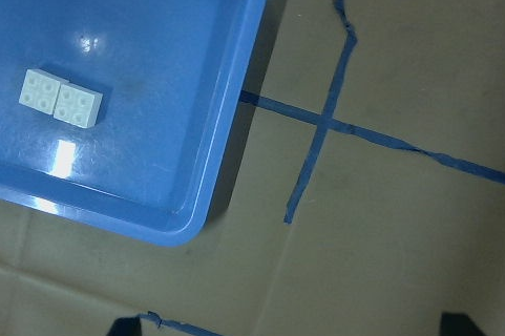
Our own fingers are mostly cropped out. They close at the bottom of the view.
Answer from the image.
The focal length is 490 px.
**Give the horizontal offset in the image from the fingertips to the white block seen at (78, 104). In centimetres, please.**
16.9 centimetres left

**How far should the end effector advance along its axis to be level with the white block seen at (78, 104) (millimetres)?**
288 millimetres

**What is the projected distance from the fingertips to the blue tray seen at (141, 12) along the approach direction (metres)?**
0.297 metres

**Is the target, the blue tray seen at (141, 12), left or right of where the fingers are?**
left

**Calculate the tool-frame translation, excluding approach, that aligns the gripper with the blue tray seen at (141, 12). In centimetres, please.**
11.3 centimetres left, then 14.9 centimetres up

